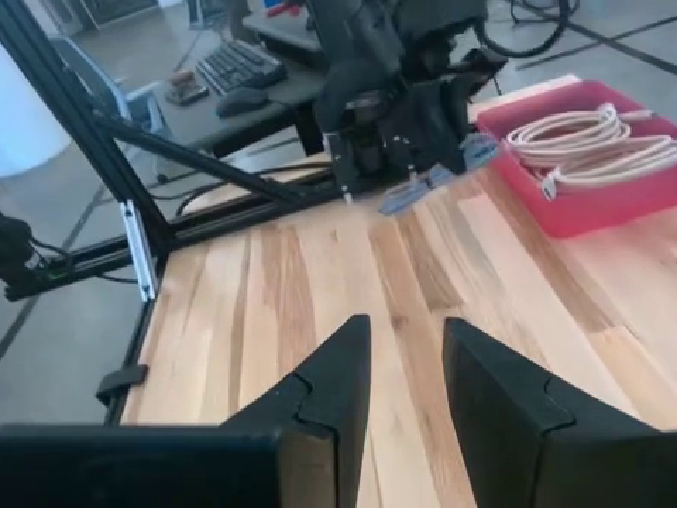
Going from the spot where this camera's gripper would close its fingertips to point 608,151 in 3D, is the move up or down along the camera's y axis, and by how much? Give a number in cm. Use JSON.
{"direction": "up", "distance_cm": 14.3}

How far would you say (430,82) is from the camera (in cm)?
37.3

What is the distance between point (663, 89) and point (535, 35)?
1293mm

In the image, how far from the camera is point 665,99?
230.1 centimetres

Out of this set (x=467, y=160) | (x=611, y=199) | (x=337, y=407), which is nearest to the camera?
(x=337, y=407)

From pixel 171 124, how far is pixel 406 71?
0.854m

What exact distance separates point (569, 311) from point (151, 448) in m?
0.484

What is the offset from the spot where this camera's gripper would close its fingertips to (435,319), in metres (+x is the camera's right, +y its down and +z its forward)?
(0.089, 0.053, 0.387)

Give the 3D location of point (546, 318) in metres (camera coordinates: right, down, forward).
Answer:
(0.211, 0.065, 0.452)

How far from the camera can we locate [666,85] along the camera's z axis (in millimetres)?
2389

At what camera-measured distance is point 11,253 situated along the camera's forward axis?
74.5cm

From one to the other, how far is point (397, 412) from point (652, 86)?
9.313 feet

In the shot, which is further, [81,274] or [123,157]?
[81,274]

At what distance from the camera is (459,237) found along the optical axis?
0.586 metres

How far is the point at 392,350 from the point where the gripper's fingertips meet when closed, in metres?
0.385

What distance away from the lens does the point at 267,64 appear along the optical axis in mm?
1133

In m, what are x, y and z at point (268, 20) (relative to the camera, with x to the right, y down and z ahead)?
(-0.201, -0.681, 1.347)

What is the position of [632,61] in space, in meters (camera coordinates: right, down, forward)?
(1.816, -1.189, 2.709)

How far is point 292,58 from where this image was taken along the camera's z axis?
3.826ft

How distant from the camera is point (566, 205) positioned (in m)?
0.493

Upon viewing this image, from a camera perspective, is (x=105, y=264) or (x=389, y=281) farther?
(x=105, y=264)

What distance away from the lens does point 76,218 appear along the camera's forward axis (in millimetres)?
3168

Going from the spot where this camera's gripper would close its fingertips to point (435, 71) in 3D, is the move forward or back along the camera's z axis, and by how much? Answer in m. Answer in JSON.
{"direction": "forward", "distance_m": 0.275}

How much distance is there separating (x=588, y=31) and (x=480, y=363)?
3.989 metres

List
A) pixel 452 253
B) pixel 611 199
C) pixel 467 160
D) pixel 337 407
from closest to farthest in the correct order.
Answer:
pixel 337 407, pixel 467 160, pixel 611 199, pixel 452 253

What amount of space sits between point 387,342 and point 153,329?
0.336 metres

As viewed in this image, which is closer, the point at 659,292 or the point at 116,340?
the point at 659,292
